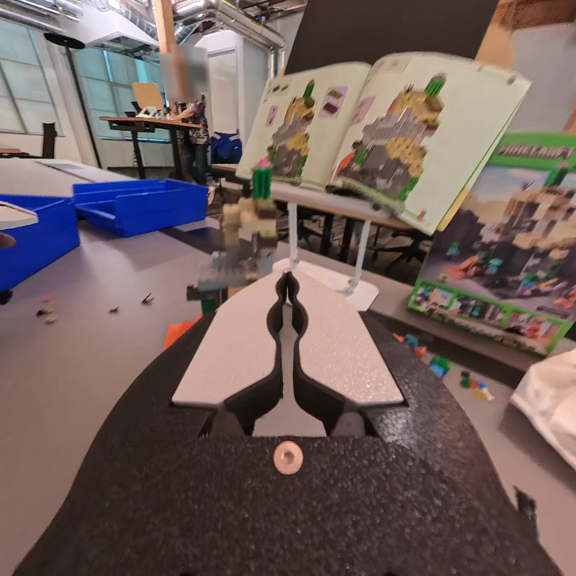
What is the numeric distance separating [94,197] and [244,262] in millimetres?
668

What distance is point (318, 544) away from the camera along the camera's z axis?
0.04 m

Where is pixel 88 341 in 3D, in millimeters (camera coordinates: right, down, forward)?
(-251, 68, 305)

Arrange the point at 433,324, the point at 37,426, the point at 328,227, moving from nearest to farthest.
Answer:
the point at 37,426 < the point at 433,324 < the point at 328,227

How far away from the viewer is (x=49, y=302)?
366 millimetres

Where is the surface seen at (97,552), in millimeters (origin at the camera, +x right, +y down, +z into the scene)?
(-30, 42, 38)

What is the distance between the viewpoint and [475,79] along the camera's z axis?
0.887 ft

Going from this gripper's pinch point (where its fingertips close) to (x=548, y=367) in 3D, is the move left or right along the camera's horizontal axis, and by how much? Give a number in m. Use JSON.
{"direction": "right", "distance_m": 0.306}

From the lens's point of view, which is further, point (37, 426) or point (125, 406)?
point (37, 426)

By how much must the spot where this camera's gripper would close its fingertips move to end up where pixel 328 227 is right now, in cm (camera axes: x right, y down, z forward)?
(35.8, -52.8, 200.3)

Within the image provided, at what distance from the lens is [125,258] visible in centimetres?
51.6

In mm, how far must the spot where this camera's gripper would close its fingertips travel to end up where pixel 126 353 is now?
262

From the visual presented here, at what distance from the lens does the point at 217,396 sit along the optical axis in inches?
2.56

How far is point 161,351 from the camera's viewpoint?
0.987 ft

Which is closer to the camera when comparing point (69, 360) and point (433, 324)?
point (69, 360)

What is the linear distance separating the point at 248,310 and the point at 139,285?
41.4 cm

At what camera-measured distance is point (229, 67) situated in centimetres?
461.0

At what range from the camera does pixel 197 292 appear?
28.9 cm

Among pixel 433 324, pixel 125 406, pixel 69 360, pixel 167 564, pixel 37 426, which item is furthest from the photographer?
pixel 433 324

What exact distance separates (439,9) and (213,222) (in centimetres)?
66.7

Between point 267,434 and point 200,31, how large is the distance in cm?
670.3

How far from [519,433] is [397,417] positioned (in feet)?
0.97

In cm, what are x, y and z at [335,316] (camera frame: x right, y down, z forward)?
(1.8, 1.1, 9.3)

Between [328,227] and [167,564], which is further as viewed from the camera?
[328,227]

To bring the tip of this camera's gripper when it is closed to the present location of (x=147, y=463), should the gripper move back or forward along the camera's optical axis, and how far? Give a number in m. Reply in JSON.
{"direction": "back", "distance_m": 0.092}

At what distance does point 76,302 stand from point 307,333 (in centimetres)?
43.8

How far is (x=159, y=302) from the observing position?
0.39 metres
